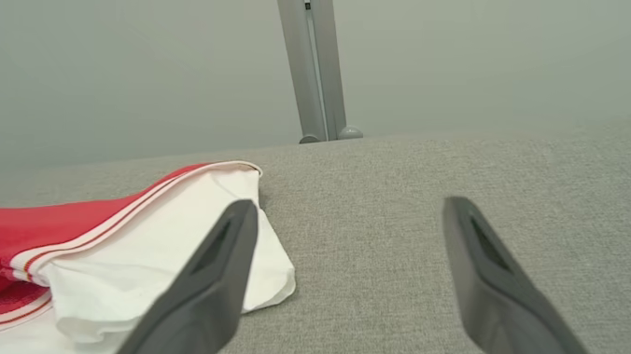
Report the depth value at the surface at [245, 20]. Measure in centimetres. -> Around 66.0 cm
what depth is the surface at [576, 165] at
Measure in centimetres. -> Around 33.5 cm
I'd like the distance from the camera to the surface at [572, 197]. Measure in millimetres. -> Around 300 mm
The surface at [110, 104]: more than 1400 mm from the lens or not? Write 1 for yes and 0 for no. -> 0
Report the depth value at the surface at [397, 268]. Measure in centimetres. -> Around 26.0 cm
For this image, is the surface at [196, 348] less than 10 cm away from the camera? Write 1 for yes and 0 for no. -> 1
